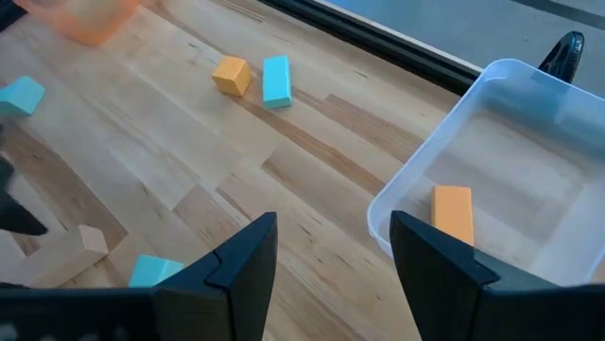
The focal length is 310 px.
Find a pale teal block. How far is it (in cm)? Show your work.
Pixel: (276, 64)
Edges: (263, 81), (290, 81)
Size in pixels = 290 - 263 = 27 px
True size ≈ 3.2 cm
Distance from the camera = focal length · true size / size in pixels = 310 · 3.2 / 27 = 36.7 cm
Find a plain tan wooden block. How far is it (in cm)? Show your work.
Pixel: (77, 250)
Edges: (44, 245), (66, 280)
Size in pixels = √((66 - 44)² + (280 - 245)²) = 41 px
True size ≈ 4.0 cm
Distance from the camera = focal length · true size / size in pixels = 310 · 4.0 / 41 = 30.2 cm
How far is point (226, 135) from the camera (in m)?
0.34
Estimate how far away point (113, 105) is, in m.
0.39
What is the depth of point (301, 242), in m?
0.28
